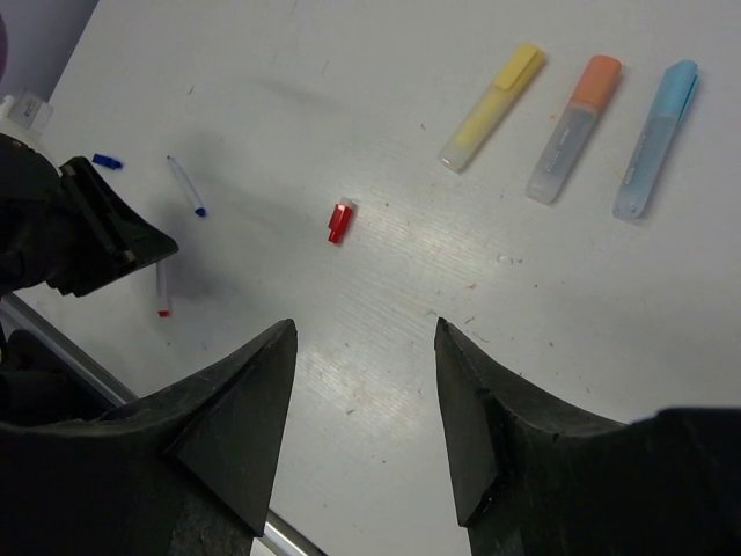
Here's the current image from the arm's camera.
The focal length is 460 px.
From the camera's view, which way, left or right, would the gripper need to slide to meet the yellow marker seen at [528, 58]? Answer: right
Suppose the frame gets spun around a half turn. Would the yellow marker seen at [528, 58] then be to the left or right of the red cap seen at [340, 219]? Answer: left
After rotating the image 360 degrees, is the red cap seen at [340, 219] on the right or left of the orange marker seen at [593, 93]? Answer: left
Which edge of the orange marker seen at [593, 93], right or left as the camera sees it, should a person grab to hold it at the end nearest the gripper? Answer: left
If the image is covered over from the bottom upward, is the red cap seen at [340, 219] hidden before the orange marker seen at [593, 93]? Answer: yes
